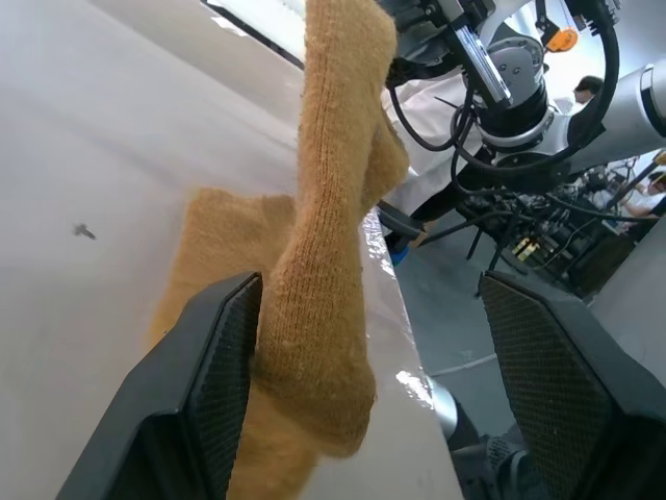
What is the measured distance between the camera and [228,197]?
21.7 cm

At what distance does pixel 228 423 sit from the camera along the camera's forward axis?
7.2cm

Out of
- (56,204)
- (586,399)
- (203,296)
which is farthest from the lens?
(56,204)

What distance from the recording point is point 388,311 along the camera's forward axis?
0.821 ft

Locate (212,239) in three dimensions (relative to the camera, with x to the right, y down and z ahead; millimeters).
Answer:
(-56, -6, 189)

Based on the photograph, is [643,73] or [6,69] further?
[643,73]

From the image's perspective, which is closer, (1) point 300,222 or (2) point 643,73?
(1) point 300,222

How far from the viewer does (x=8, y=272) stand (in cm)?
13.2

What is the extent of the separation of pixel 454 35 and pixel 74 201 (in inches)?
7.21

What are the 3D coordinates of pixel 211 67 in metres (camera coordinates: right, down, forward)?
(-0.124, -0.186, 0.412)

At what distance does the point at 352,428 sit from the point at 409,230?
84.6 cm

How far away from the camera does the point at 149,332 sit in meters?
0.14

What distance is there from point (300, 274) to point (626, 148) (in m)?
0.35

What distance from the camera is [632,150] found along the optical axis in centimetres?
32.3

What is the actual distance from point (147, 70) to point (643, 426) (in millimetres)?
359

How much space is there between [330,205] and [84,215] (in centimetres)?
12.8

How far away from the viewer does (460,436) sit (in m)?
0.34

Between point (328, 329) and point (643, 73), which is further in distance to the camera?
point (643, 73)

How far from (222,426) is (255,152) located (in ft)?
0.88

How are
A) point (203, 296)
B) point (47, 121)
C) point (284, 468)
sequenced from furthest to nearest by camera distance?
point (47, 121) → point (284, 468) → point (203, 296)

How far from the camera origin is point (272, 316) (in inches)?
3.44

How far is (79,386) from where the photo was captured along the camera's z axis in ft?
0.39

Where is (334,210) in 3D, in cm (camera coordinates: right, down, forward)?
(0.0, -0.9, 9.3)
